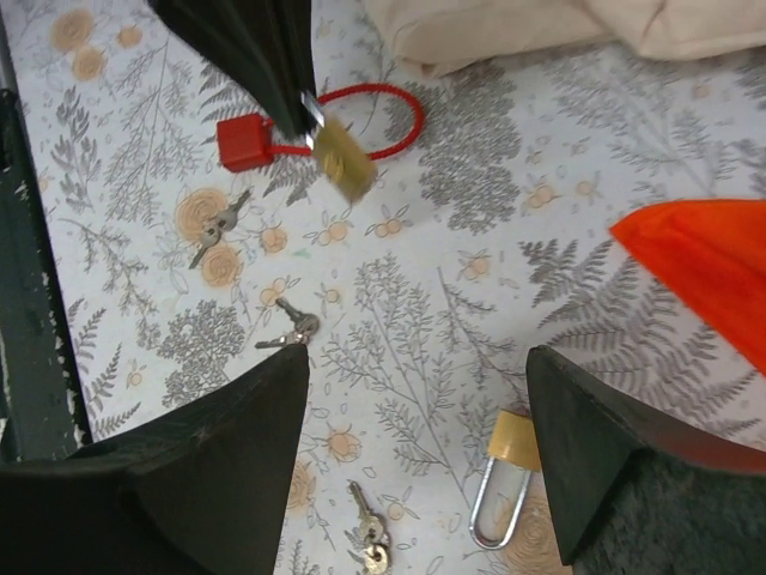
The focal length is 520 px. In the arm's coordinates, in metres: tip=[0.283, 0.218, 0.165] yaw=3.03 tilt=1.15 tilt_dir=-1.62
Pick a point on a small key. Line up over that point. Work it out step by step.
Small key: pixel (371, 526)
Where the gripper would land: (459, 398)
Gap right in the image ≈ -0.051 m
Gap up in the image ≈ -0.069 m
Image right, in the arm's axes = (cos(yaw), sin(yaw)) = (cos(3.03), sin(3.03)) = (-0.994, 0.111)
Image up, in the arm's axes = (-sin(yaw), cos(yaw)) = (-0.111, -0.994)
Move = gap right · image right + gap up · image up = -0.051 · (-0.994, 0.111) + (-0.069) · (-0.111, -0.994) = (0.058, 0.063) m
Target = tip + move = (0.283, 0.218) + (0.058, 0.063) = (0.341, 0.281) m
Distance to move = √(0.058² + 0.063²) = 0.086 m
Lined up before the move (within 0.02 m)? 0.086 ≥ 0.02, so no
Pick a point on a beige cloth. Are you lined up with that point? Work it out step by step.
Beige cloth: pixel (442, 35)
Where the gripper would land: (459, 398)
Gap right in the image ≈ -0.001 m
Gap up in the image ≈ 0.203 m
Image right, in the arm's axes = (cos(yaw), sin(yaw)) = (cos(3.03), sin(3.03)) = (-0.994, 0.111)
Image up, in the arm's axes = (-sin(yaw), cos(yaw)) = (-0.111, -0.994)
Move = gap right · image right + gap up · image up = -0.001 · (-0.994, 0.111) + 0.203 · (-0.111, -0.994) = (-0.022, -0.202) m
Target = tip + move = (0.283, 0.218) + (-0.022, -0.202) = (0.261, 0.016) m
Distance to move = √((-0.022)² + (-0.202)²) = 0.203 m
Lined up (within 0.02 m)? 0.203 ≥ 0.02, so no
